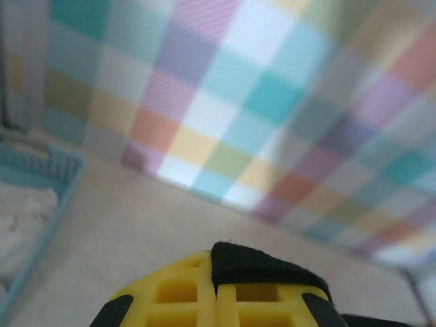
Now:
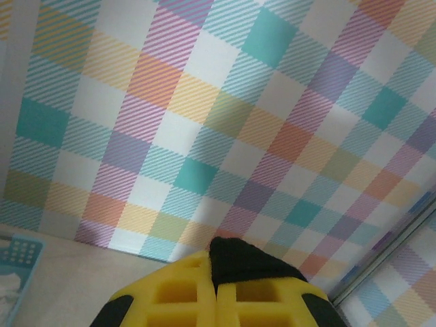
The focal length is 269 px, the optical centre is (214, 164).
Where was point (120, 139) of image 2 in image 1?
[176, 36]
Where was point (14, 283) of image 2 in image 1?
[50, 201]
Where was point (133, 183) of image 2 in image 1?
[190, 100]
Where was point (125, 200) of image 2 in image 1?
[179, 122]
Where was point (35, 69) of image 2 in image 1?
out of view
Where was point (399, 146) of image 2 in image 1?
out of view
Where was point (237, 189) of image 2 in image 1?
[325, 123]
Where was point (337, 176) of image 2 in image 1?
out of view
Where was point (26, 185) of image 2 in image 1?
[67, 90]
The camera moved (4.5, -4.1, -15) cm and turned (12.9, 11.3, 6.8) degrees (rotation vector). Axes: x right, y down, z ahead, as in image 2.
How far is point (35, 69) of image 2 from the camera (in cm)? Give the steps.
Match in image 1: out of view, so can't triangulate
Depth ≈ 49.4 cm
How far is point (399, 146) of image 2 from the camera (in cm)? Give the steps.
Match in image 1: out of view, so can't triangulate
Depth ≈ 71.6 cm
